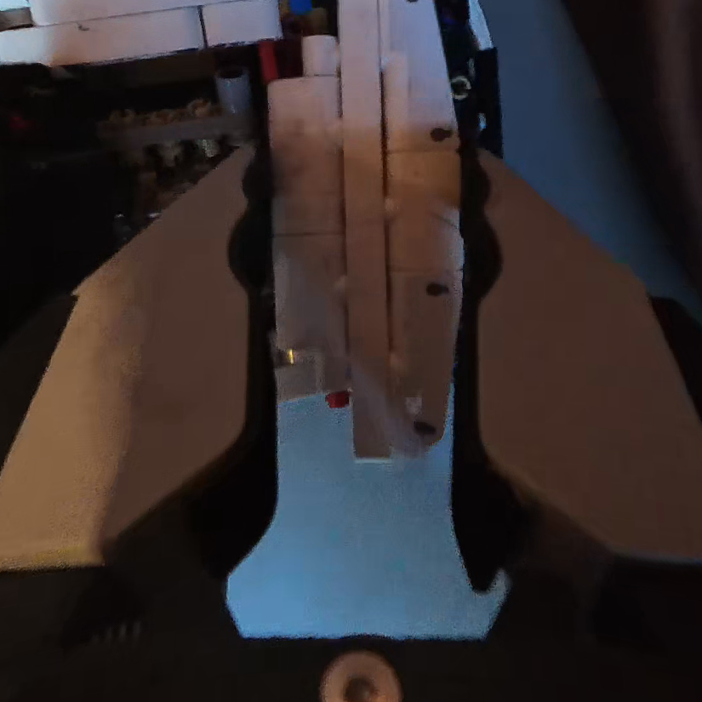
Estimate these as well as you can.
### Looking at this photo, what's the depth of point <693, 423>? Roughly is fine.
Roughly 8 cm

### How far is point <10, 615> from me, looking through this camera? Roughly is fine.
Roughly 7 cm

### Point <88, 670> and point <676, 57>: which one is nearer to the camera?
Point <88, 670>

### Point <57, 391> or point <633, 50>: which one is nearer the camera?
Point <57, 391>

